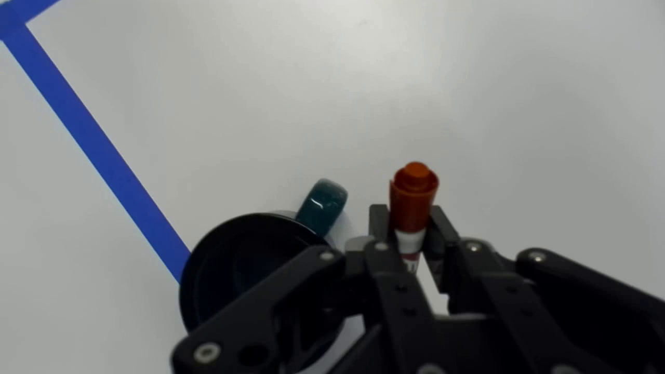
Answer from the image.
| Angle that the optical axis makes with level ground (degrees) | 89° |
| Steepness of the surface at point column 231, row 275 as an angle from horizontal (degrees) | 82° |
